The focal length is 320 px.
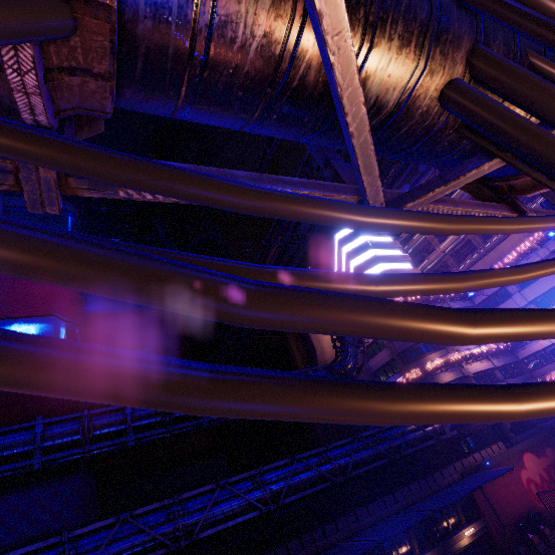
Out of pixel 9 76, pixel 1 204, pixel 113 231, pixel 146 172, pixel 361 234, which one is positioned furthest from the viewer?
pixel 113 231

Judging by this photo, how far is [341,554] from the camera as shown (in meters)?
15.9

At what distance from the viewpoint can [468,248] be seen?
51.0 meters

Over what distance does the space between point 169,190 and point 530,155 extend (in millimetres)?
2468

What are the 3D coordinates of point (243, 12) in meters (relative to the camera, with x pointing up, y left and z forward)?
(1.33, 0.18, 1.64)

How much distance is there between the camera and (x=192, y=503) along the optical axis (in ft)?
57.2

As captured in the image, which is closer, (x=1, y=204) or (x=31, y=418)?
(x=31, y=418)

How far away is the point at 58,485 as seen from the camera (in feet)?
60.5

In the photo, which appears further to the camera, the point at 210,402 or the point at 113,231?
the point at 113,231

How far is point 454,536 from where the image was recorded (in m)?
22.0

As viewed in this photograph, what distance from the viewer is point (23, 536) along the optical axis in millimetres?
16562

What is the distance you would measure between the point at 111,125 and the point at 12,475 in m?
57.3

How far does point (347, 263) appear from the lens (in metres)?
44.5

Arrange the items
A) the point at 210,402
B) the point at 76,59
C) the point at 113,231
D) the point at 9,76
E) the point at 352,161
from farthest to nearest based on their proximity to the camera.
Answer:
1. the point at 113,231
2. the point at 352,161
3. the point at 76,59
4. the point at 9,76
5. the point at 210,402

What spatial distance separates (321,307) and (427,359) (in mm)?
37851

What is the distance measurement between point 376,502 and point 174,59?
87.8ft

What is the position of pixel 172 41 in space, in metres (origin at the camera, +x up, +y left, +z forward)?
(1.17, 0.53, 1.61)

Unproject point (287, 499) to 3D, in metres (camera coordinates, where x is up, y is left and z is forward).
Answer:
(-12.94, -0.56, 18.43)

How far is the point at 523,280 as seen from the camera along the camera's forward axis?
2314 millimetres

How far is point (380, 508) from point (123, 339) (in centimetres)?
2824

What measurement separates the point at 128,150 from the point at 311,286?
7160cm

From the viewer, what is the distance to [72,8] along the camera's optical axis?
1354 millimetres

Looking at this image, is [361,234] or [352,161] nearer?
[352,161]
